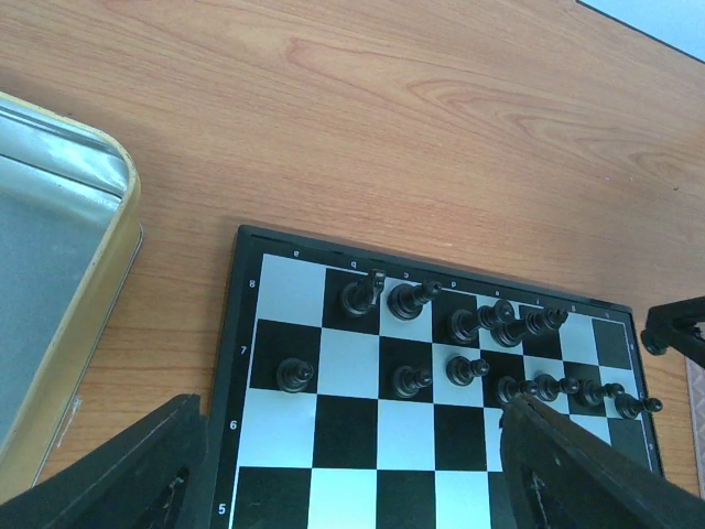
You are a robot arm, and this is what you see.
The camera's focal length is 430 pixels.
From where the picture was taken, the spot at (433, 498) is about 0.20 m away.
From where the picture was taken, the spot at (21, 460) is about 0.14 m away.
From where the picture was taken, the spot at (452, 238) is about 0.28 m away.
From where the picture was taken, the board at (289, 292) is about 0.21 m away.
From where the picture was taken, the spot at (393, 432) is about 0.21 m away.
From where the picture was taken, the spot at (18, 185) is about 0.19 m away.
